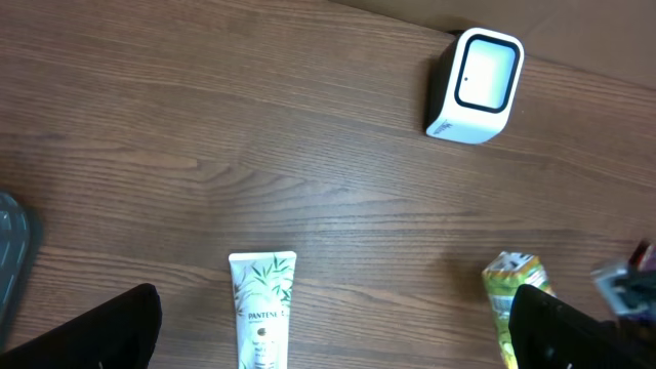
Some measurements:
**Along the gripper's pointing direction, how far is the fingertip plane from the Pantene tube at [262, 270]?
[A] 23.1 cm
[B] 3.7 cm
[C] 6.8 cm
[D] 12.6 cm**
A

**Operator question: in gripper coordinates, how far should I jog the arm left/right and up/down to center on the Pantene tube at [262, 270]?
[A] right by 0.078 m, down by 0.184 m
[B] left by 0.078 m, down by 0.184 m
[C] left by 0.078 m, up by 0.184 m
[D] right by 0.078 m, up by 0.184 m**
B

